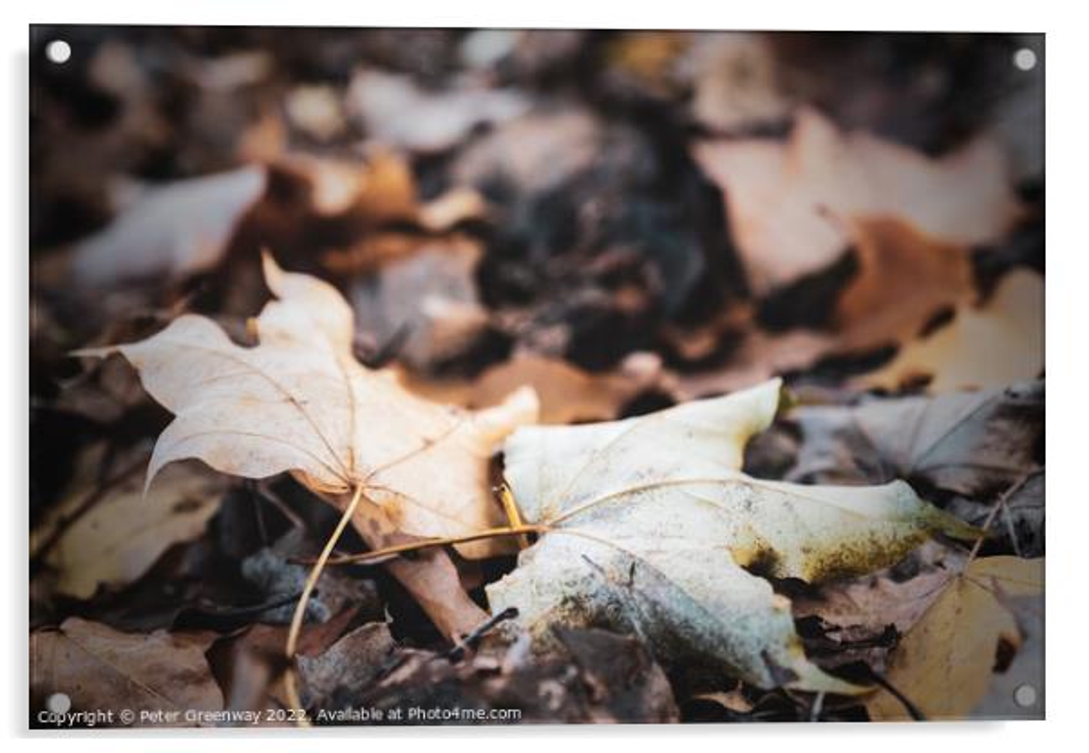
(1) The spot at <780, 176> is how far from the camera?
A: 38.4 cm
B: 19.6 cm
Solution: A: 38.4 cm
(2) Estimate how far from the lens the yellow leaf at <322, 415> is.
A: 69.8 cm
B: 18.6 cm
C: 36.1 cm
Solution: C: 36.1 cm
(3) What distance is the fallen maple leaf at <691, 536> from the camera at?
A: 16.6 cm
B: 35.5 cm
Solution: B: 35.5 cm
